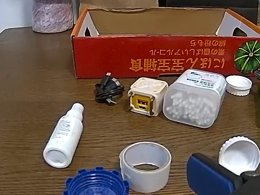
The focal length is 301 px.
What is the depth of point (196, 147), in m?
0.308
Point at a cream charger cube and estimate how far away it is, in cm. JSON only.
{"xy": [146, 97], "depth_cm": 36.6}
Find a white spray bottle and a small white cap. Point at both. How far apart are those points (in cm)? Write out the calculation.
White spray bottle: at (63, 137), depth ≈ 29.4 cm
Small white cap: at (239, 86), depth ≈ 40.1 cm
Gap in the image plane ≈ 24.7 cm
Depth gap = 40.1 - 29.4 = 10.7 cm
Straight-line distance = sqrt(gap in the image plane^2 + depth gap^2) = sqrt(24.7^2 + 10.7^2) = 26.9 cm
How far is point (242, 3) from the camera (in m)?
0.686
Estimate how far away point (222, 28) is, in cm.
63.0
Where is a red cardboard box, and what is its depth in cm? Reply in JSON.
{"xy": [170, 59], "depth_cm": 45.8}
